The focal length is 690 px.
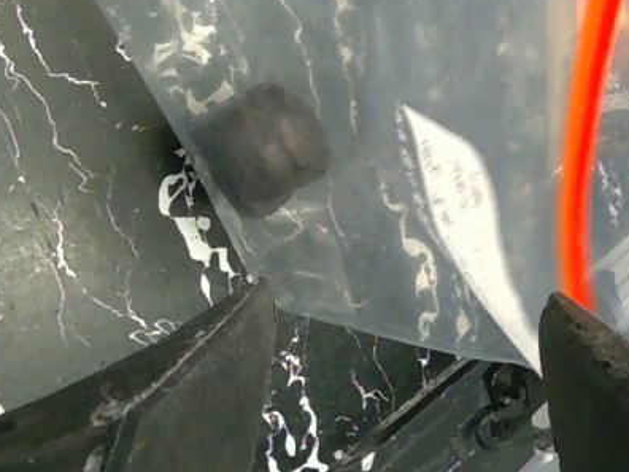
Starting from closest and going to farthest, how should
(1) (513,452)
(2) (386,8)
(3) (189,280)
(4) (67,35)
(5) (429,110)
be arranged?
(4) (67,35) < (3) (189,280) < (2) (386,8) < (5) (429,110) < (1) (513,452)

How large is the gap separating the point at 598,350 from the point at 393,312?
363 millimetres

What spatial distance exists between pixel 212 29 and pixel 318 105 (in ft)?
0.251

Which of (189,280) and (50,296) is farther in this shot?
(189,280)

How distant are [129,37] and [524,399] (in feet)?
1.355

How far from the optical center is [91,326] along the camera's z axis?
33.4 centimetres

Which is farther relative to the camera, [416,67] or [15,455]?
[416,67]

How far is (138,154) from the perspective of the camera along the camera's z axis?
33.6 cm

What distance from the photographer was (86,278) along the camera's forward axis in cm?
33.0

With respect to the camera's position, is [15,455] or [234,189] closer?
[15,455]

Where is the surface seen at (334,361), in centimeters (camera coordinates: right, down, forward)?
(1.4, 7.8, 43.3)

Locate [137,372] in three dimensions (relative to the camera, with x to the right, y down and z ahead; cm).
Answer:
(-2.4, 1.9, 9.8)

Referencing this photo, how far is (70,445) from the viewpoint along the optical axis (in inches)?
2.74

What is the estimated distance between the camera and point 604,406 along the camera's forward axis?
0.308 feet

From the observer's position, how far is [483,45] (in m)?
0.477

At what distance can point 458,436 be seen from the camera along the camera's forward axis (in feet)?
1.726

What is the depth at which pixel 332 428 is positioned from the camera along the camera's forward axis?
44.2 cm

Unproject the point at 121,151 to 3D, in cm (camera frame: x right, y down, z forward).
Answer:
(-8.7, -3.9, 33.0)

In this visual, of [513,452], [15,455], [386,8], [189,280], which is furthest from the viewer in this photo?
[513,452]

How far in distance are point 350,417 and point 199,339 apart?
0.356 metres

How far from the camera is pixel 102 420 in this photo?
3.18 inches

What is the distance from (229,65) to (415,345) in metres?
0.234

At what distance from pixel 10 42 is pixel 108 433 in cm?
26.0
